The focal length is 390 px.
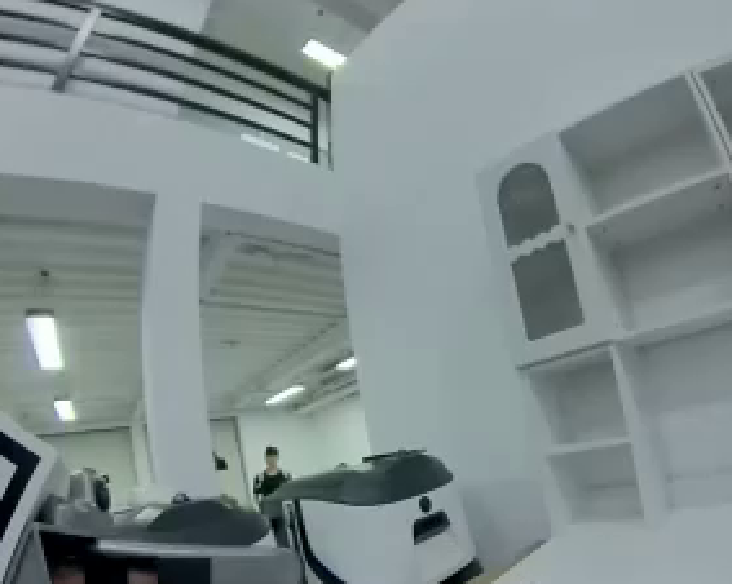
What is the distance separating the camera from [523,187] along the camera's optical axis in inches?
46.75

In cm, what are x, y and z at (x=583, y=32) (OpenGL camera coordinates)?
(79.8, 116.9, -143.2)

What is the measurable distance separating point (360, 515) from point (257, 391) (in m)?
4.229

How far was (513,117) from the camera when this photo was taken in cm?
164.2

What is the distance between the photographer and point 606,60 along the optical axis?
1315 millimetres

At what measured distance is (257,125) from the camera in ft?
9.114

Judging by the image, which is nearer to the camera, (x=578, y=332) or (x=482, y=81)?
(x=578, y=332)

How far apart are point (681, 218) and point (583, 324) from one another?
468 millimetres

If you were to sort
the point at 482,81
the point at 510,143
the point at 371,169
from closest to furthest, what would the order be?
1. the point at 510,143
2. the point at 482,81
3. the point at 371,169

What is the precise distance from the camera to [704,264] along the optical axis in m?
0.890

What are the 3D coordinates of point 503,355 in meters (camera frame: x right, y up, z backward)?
(0.524, -0.237, -1.458)

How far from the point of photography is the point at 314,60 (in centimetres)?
326.0

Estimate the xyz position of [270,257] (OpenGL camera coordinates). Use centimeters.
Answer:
(-70.7, 26.4, -312.3)

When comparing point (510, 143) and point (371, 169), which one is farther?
point (371, 169)

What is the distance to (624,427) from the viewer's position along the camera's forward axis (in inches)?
38.94

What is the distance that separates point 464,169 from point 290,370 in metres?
3.533

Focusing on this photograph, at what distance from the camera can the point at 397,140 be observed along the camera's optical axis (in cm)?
231.8

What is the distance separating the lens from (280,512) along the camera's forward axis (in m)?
1.283

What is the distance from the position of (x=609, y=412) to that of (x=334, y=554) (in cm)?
99.5

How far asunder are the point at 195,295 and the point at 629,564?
1983mm

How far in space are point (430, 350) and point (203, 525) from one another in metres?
1.220

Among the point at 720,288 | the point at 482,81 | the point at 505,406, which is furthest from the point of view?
the point at 482,81

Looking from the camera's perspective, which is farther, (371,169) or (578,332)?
(371,169)
